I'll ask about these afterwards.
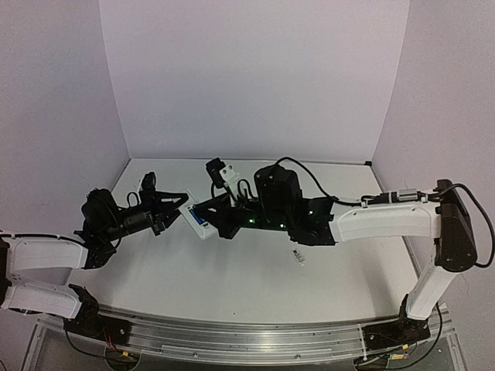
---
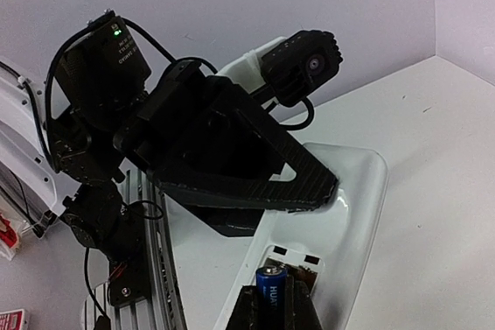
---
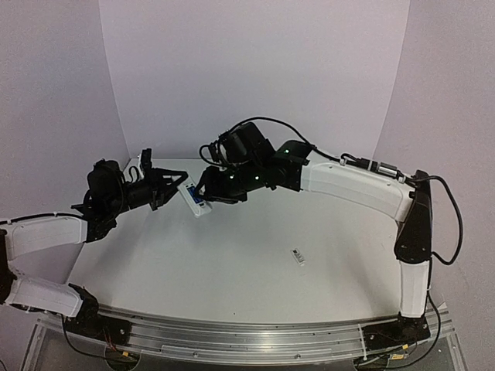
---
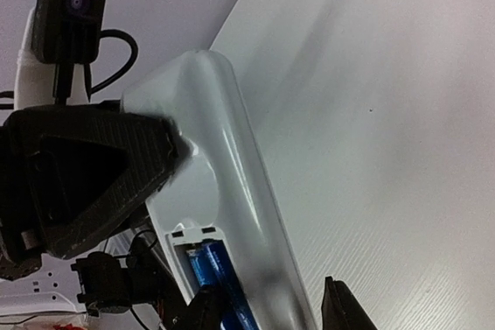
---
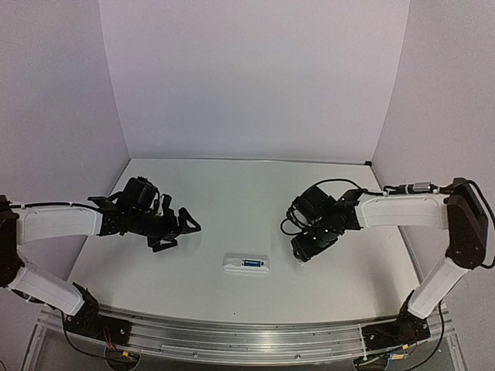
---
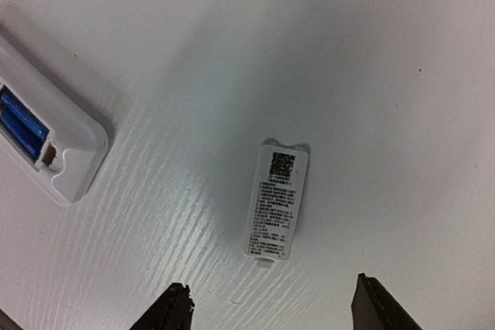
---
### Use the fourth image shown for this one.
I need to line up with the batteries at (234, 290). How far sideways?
Left by 1.2 centimetres.

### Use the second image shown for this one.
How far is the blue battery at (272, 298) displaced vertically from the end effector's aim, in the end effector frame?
Up by 0.8 centimetres.

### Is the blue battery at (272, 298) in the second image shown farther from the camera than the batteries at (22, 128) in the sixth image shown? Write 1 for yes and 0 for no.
0

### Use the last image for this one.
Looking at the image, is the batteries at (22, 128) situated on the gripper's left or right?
Left.

